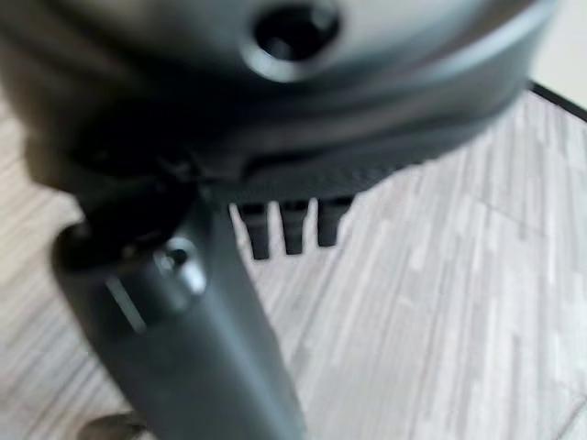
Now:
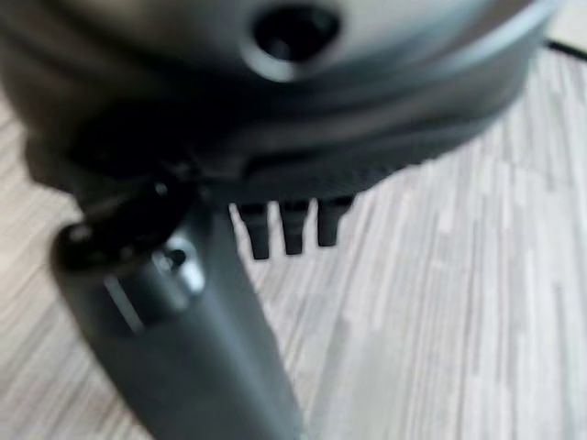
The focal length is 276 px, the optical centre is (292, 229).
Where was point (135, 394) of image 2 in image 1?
on the gripper
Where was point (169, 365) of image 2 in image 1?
on the gripper
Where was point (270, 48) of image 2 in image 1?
on the gripper
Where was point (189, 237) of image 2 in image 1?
on the gripper
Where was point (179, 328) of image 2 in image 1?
on the gripper
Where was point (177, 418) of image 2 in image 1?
on the gripper
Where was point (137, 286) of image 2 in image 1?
on the gripper
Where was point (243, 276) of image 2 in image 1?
on the gripper
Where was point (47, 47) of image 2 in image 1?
on the gripper
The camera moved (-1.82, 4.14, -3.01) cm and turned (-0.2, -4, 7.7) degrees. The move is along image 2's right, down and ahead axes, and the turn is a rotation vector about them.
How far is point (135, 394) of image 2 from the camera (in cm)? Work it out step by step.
Same point in image 1: it moves with the camera, so can't triangulate
Estimated depth ≈ 6.3 cm
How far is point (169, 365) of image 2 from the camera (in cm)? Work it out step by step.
Same point in image 1: it moves with the camera, so can't triangulate
Estimated depth ≈ 6.1 cm
